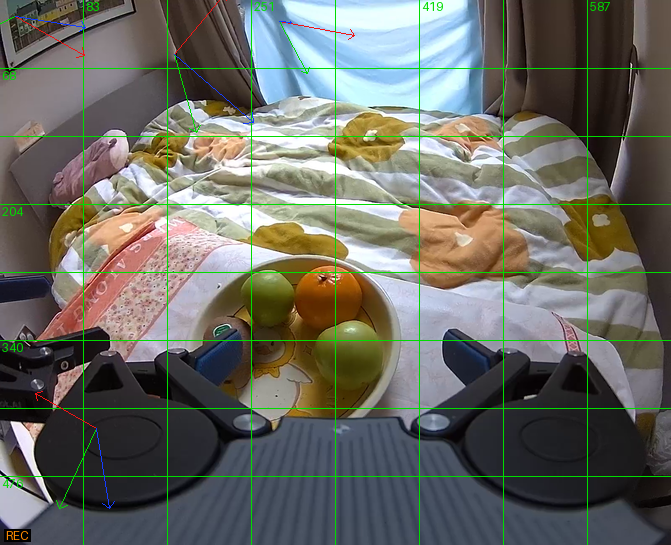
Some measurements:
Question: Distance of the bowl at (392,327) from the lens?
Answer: 0.8 feet

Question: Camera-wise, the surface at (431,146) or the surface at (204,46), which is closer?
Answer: the surface at (431,146)

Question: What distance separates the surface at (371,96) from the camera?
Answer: 4.4 feet

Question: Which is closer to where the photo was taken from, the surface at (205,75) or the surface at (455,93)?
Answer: the surface at (455,93)

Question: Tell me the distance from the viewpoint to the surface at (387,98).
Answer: 4.3 feet

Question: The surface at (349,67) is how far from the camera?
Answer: 4.3 feet

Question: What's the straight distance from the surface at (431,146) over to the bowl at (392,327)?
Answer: 2.2 feet

